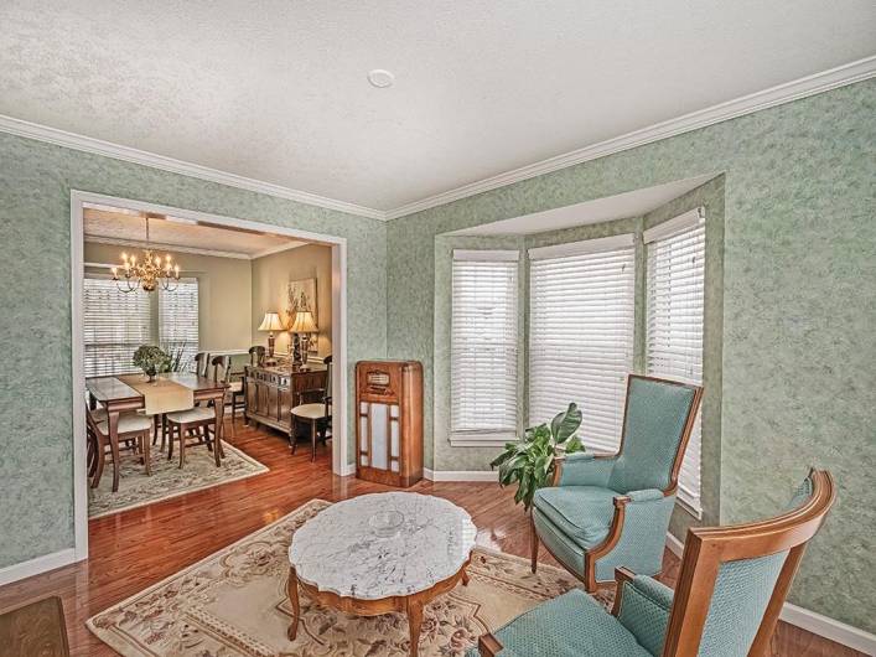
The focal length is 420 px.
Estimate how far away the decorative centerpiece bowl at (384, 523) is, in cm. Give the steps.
Edges: (369, 523), (403, 523)
Actual size: about 17.9 cm
Apparent size = 403 - 369 = 34 px
Distance = focal length * actual size / apparent size = 420 * 17.9 / 34 = 221.1 cm
